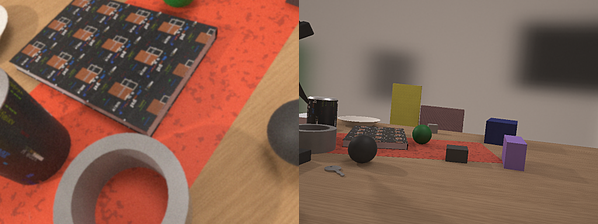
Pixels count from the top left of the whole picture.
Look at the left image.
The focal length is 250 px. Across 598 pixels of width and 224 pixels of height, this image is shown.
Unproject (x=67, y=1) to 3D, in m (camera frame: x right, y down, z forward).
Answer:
(-0.139, -0.189, 0.427)

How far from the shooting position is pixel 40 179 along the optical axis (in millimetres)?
252

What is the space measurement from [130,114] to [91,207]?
96mm

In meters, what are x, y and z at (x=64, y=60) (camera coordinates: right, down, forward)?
(-0.108, -0.066, 0.324)

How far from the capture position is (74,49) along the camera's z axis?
1.088 ft

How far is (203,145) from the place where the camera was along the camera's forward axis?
0.247 metres

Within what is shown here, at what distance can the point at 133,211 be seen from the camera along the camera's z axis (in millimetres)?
230

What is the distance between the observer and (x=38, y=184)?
25.9 cm

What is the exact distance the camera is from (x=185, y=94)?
0.282m

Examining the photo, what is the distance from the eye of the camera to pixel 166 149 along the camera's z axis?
20.2cm

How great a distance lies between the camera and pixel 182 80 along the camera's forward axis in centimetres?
27.8

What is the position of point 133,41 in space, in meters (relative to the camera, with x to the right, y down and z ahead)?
(-0.020, -0.090, 0.317)

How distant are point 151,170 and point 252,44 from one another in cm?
19.2

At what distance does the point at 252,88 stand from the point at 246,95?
1.2 centimetres

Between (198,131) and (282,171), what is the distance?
3.29 inches

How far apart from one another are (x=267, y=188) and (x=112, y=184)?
14.2 centimetres

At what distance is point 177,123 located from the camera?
265mm

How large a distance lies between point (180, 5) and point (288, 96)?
7.21 inches
